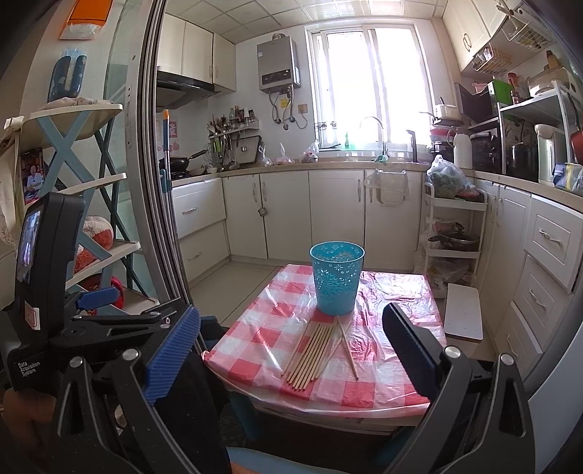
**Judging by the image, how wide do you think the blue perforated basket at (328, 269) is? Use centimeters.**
10.7 centimeters

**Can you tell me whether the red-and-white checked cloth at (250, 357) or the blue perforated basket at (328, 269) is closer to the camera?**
the red-and-white checked cloth

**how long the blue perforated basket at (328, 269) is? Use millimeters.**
194 millimeters

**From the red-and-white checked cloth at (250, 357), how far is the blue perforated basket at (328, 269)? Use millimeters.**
257 millimeters

